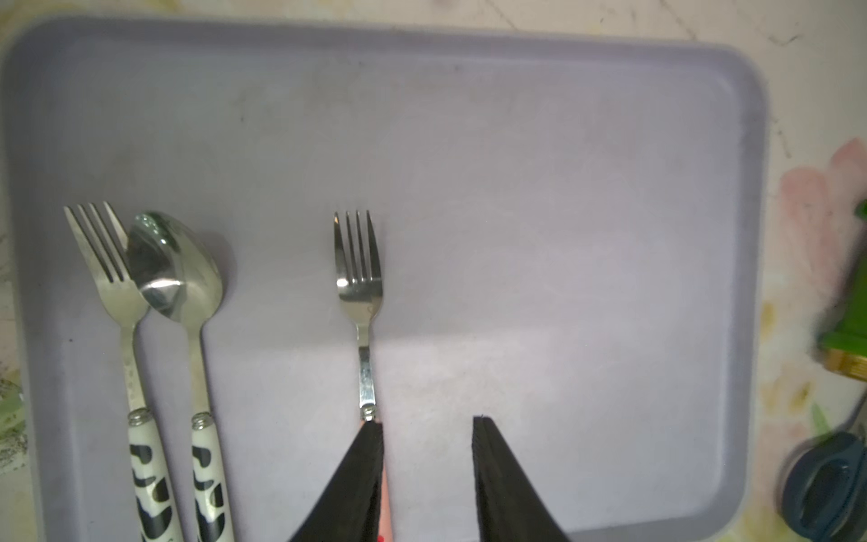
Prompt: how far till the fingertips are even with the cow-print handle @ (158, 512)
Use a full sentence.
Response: The remaining forward travel before the fingers are even with the cow-print handle @ (158, 512) is 20 mm.

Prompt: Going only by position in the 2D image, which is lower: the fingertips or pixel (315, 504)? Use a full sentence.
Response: In the 2D image, pixel (315, 504) appears lower than the fingertips.

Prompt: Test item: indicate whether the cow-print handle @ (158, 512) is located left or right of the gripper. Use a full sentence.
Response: Horizontally, the cow-print handle @ (158, 512) is offset from the gripper to the left.

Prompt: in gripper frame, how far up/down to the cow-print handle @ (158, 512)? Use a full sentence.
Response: In gripper coordinates, the vertical correction needed to align with the cow-print handle @ (158, 512) is 82 mm down.

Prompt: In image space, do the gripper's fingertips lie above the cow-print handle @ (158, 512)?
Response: Yes.

